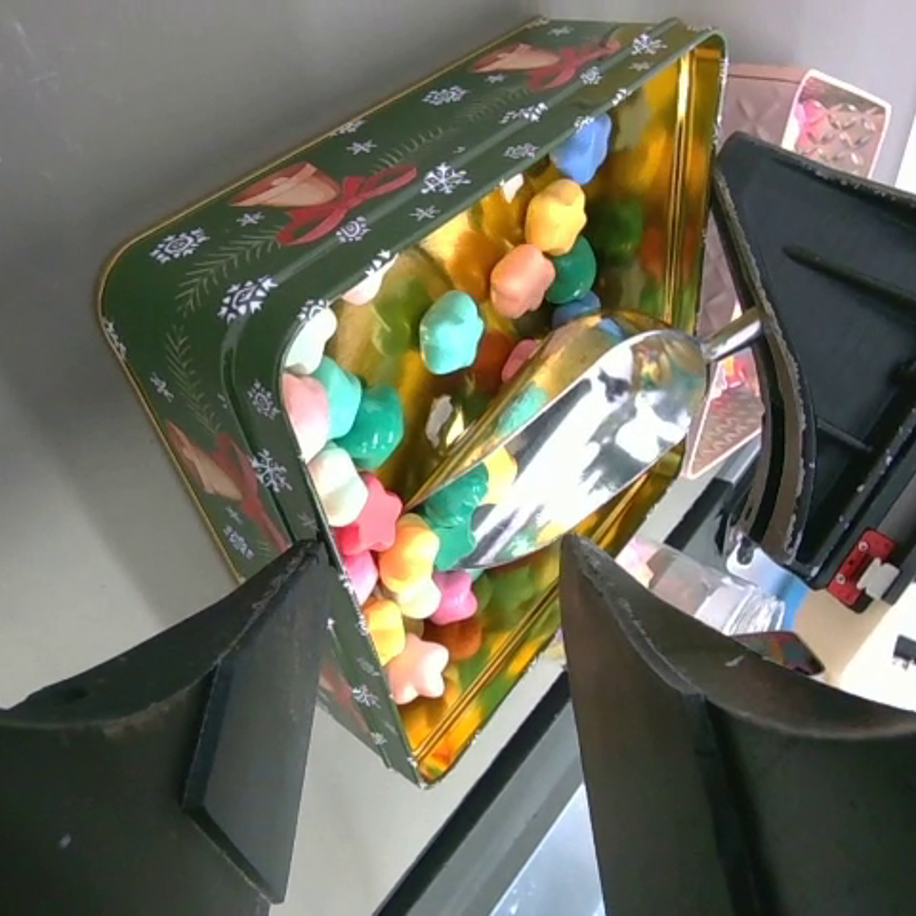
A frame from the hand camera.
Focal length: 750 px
| width of the candies (millimetres) | 19 |
| the candies observed depth (millimetres) | 204 |
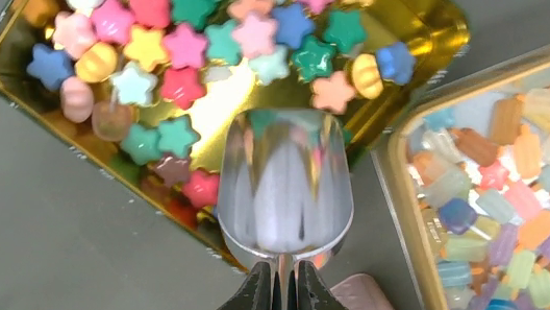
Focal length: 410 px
| width of the tiny multicoloured star candies (millimetres) | 23 |
| the tiny multicoloured star candies observed depth (millimetres) | 217 |
